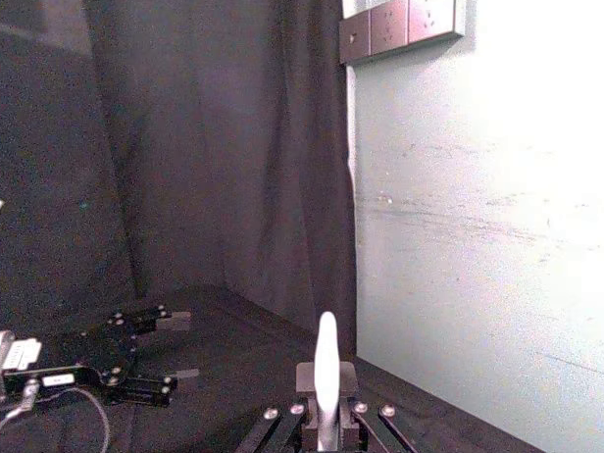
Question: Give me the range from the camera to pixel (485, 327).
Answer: 0.711m.

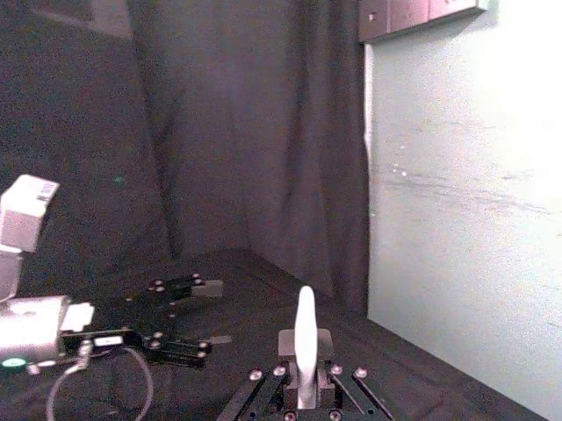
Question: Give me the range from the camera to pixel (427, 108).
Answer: 0.718m.

